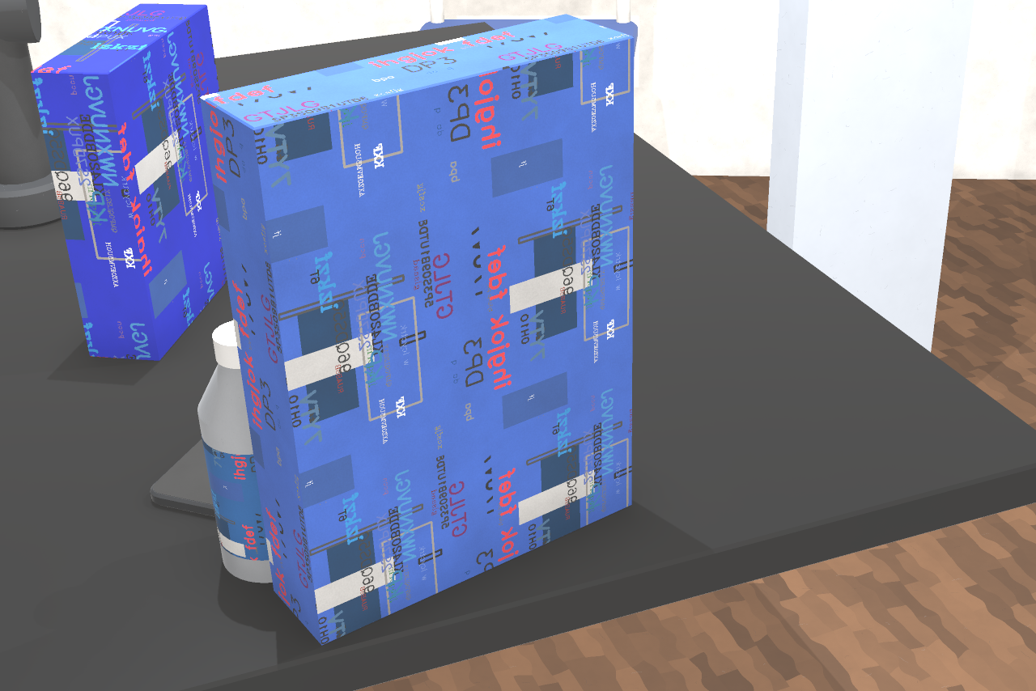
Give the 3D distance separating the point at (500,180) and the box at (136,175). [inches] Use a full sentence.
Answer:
The point at (500,180) and the box at (136,175) sit about 14.2 inches from each other.
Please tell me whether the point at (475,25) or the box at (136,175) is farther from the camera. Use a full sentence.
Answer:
Between the point at (475,25) and the box at (136,175), the more distant from the lens is the point at (475,25).
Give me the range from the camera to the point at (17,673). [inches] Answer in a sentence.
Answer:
The distance from the camera to the point at (17,673) comes out to 27.0 inches.
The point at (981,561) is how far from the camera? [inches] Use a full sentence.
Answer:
The distance from the camera to the point at (981,561) is 77.1 inches.
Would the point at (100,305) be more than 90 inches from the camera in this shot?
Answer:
No
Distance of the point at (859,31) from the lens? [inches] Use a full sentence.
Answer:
In camera coordinates, the point at (859,31) has a depth of 73.9 inches.
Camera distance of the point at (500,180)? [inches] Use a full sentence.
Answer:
From the look of it, the point at (500,180) is 25.6 inches from the camera.
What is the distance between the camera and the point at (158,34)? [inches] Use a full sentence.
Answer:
Looking through the camera, the point at (158,34) is about 37.0 inches away.
